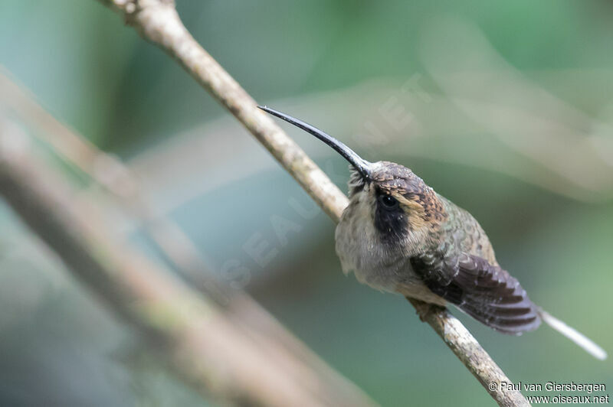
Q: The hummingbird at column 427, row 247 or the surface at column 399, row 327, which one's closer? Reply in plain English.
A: Comparing the surface at column 399, row 327 and the hummingbird at column 427, row 247, the smaller distance from the camera belongs to the hummingbird at column 427, row 247.
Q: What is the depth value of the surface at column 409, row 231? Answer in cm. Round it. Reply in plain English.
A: The estimated depth of the surface at column 409, row 231 from the camera is 20 cm.
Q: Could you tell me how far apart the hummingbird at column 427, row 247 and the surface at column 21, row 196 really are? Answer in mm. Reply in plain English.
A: The straight-line distance between the hummingbird at column 427, row 247 and the surface at column 21, row 196 is 152 mm.
